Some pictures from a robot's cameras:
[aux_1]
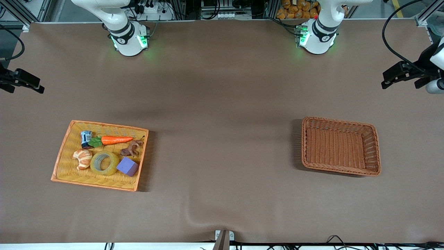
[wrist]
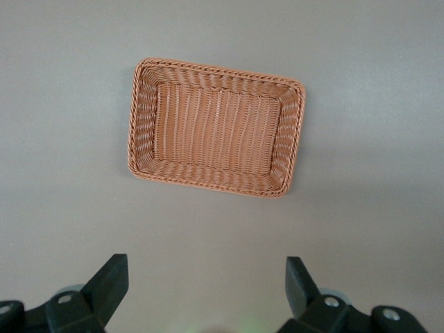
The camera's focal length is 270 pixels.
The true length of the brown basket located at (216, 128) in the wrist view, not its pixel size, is 34.5 centimeters.
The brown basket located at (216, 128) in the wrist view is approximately 24.2 centimeters in width.
